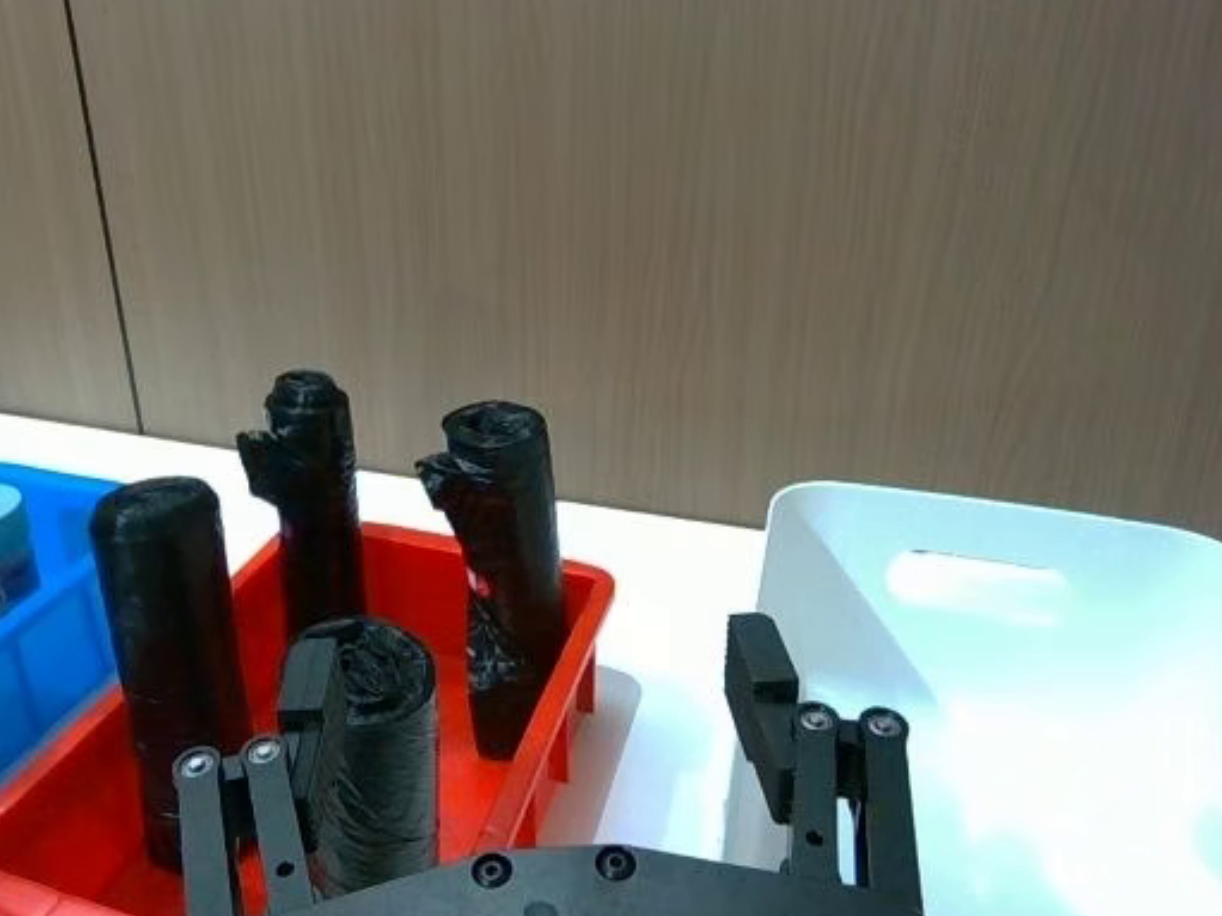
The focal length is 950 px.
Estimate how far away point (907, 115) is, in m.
0.514
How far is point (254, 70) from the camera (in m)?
0.619
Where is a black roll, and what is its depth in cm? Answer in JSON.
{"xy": [159, 532], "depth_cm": 32.6}
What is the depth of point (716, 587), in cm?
56.7
